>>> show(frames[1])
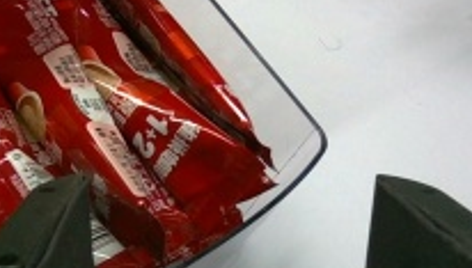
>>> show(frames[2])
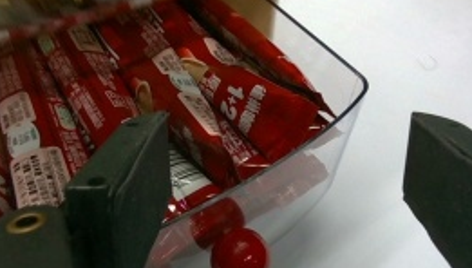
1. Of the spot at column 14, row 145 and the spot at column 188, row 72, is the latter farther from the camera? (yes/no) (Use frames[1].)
Yes
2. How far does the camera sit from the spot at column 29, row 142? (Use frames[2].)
Looks like 12.6 cm.
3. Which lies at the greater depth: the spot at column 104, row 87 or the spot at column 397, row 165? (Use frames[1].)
The spot at column 397, row 165 sits farther back.
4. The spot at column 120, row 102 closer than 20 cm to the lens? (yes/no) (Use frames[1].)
Yes
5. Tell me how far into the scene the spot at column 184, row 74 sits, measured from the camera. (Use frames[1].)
About 13.8 cm from the camera.
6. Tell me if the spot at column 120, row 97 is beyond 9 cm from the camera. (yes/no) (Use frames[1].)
Yes
